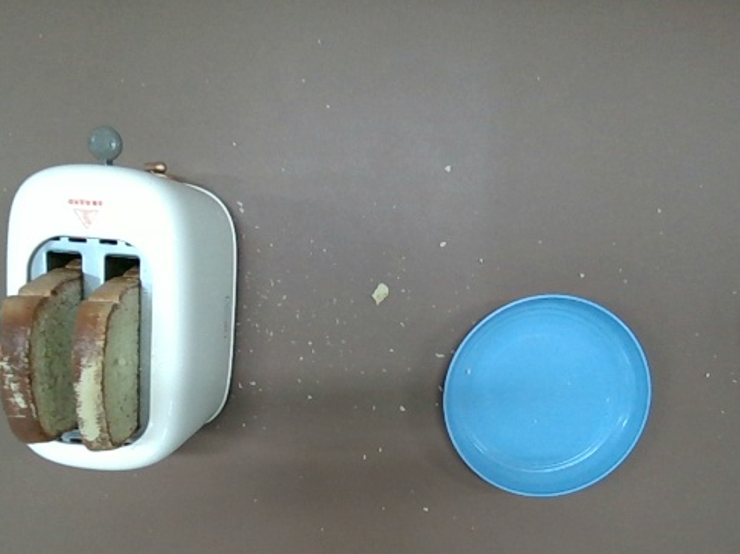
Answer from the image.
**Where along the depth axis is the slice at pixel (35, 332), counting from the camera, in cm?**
35.7cm

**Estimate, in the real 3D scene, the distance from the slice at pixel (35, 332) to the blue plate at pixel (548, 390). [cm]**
44.5cm

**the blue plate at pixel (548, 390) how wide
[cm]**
19.8cm

